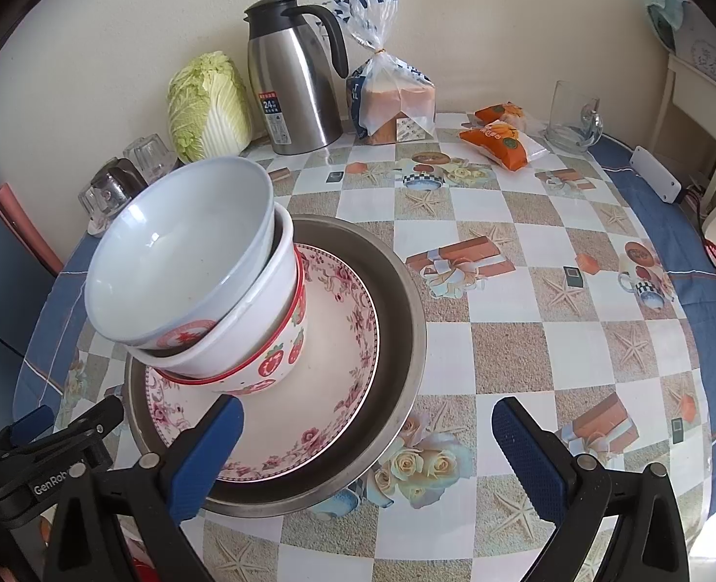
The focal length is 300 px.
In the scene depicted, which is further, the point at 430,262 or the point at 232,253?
the point at 430,262

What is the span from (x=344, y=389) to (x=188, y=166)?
0.562ft

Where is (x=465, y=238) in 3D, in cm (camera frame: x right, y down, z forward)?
(10.9, -5.4, 28.9)

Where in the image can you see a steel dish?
[399, 307]

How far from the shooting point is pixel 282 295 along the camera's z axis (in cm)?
14.3

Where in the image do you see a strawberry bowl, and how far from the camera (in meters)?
(282,351), 0.154 meters

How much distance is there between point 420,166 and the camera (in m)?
0.372

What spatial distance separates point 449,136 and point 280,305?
0.421 m

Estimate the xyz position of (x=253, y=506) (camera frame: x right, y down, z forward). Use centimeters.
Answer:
(-5.7, 11.3, 12.2)

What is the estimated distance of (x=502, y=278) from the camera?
255 mm

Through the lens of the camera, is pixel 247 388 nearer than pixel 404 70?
Yes

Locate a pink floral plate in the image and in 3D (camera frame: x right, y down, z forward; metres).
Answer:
(340, 356), at (-0.012, 0.044, 0.200)

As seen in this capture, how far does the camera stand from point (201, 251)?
157 mm

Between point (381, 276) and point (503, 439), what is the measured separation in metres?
0.139

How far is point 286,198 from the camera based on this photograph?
373 mm

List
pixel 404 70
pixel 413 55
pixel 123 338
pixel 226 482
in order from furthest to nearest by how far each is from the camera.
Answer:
pixel 413 55, pixel 404 70, pixel 226 482, pixel 123 338

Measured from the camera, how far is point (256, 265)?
11.8 centimetres

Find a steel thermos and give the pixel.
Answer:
(297, 93)

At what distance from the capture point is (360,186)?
1.190 ft

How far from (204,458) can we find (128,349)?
77 mm

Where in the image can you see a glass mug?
(572,117)

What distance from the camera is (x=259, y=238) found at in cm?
11.4
